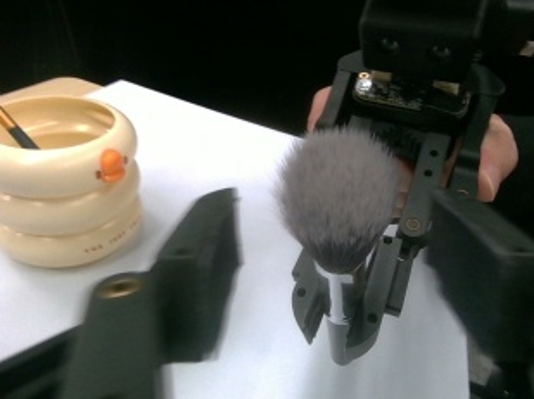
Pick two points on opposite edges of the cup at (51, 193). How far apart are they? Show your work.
True size ≈ 12.3 cm
Edge pixels: (43, 98), (58, 266)
Size in the image = sqrt((58 - 43)^2 + (266 - 98)^2) = 169 px
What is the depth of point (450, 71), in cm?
15.3
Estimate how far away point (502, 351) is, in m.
0.071
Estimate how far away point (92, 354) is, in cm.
5.3
